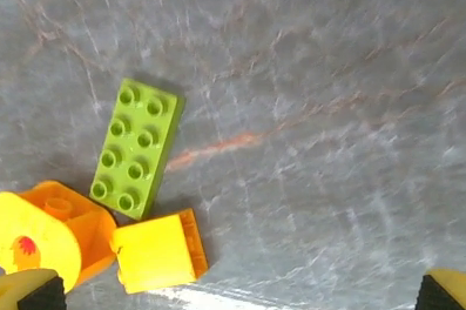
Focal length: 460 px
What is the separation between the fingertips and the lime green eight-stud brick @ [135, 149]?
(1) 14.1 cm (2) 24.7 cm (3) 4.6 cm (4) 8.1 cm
1

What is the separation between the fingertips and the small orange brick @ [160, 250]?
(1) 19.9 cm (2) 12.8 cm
2

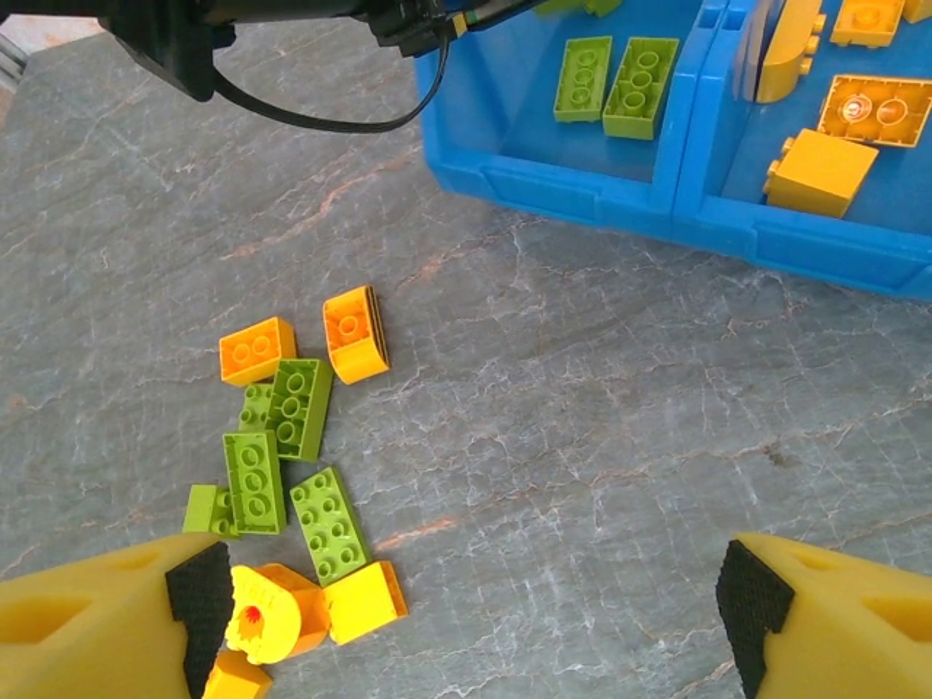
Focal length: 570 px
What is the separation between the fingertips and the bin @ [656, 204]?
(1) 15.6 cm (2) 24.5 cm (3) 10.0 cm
2

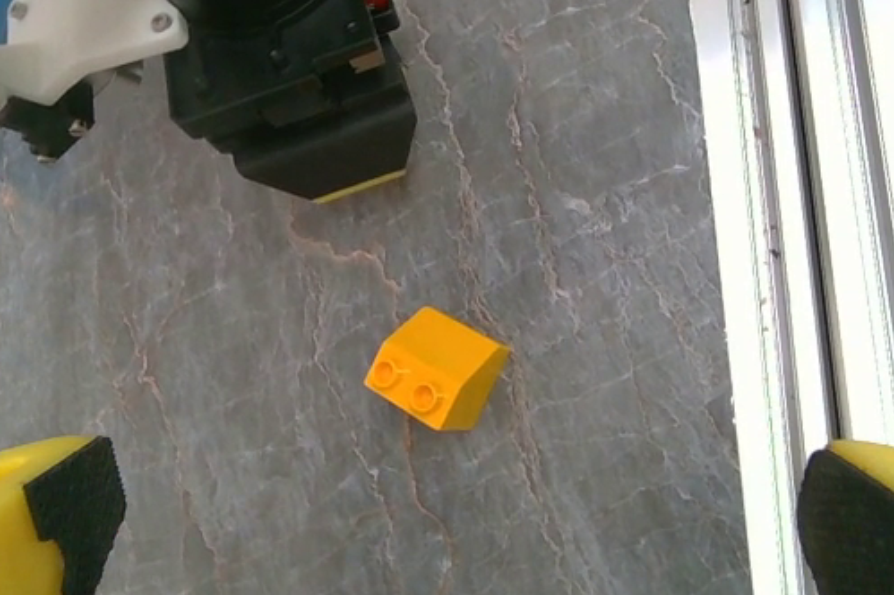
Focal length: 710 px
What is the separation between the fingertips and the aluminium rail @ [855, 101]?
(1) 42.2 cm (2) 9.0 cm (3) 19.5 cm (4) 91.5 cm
3

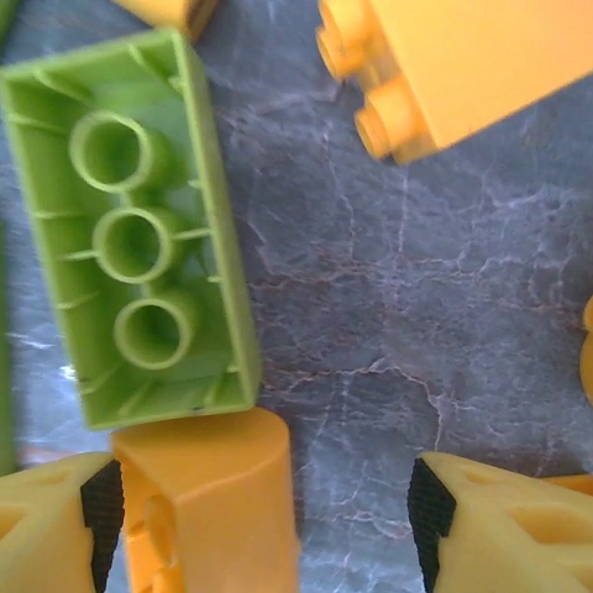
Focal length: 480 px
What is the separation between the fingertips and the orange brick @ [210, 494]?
1.4 cm.

